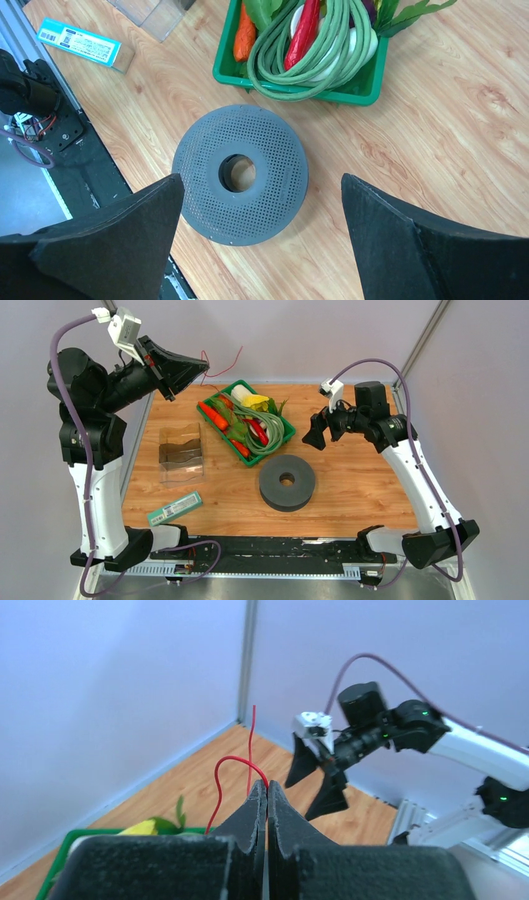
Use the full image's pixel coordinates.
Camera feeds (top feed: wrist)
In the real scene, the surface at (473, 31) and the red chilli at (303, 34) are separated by 27.3 cm, point to point.
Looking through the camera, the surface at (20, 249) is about 5.1 cm away.
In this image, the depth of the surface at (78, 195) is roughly 48.8 cm.
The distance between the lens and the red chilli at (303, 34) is 38.2 cm.
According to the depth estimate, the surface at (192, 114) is 47.7 cm from the camera.
